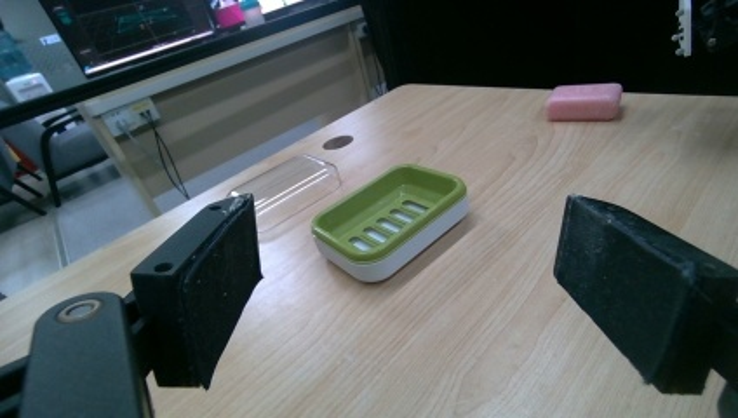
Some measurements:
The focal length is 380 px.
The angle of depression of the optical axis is 33 deg.
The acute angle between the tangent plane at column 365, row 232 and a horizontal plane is 0 deg.
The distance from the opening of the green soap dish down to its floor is 3 centimetres.
